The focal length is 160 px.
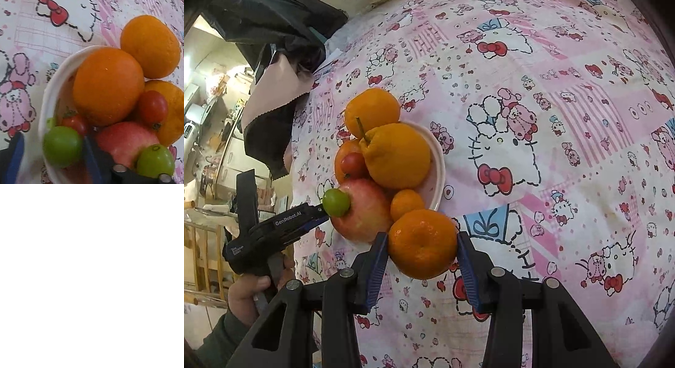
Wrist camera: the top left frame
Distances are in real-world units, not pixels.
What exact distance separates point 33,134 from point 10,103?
36mm

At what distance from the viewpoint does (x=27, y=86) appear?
14.8 cm

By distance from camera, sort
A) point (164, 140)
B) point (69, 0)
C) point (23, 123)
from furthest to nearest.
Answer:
point (69, 0)
point (164, 140)
point (23, 123)

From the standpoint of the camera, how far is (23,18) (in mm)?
160

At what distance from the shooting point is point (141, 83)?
5.92 inches

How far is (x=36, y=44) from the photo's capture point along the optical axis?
0.530 ft

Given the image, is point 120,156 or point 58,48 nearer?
point 120,156

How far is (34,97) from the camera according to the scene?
14.8cm

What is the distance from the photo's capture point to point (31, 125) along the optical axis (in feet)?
0.455

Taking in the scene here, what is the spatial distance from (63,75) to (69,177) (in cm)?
9.9

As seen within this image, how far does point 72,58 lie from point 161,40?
0.100 meters

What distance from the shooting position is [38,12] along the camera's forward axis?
0.172 meters

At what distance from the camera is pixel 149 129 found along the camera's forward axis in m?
0.135

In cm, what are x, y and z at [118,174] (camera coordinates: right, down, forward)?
(1.6, 4.2, 7.5)

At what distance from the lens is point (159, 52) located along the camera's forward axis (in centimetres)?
15.8

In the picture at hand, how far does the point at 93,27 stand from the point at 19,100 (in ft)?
0.471

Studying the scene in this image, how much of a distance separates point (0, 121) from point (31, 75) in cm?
5.6

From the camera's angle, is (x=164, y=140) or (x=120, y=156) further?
(x=164, y=140)

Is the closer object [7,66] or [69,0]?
[7,66]

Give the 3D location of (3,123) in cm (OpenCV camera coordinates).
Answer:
(-7.9, 2.9, 12.6)

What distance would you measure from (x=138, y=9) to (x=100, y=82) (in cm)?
24.9

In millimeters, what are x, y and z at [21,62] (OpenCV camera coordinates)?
(-70, -31, 148)

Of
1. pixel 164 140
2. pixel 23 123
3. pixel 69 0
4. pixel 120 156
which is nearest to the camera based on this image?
pixel 120 156
